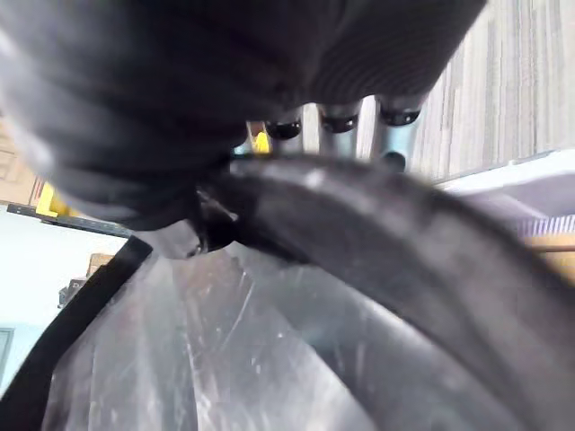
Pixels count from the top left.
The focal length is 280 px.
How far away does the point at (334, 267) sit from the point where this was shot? 8.9 cm.
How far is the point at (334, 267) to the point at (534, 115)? 84.8 cm.
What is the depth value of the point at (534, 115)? 64.4 cm.
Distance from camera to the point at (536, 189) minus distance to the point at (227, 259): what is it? 10.3 cm.
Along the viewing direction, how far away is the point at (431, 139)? 87.9 cm.
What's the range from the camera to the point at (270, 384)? 8.7 cm.
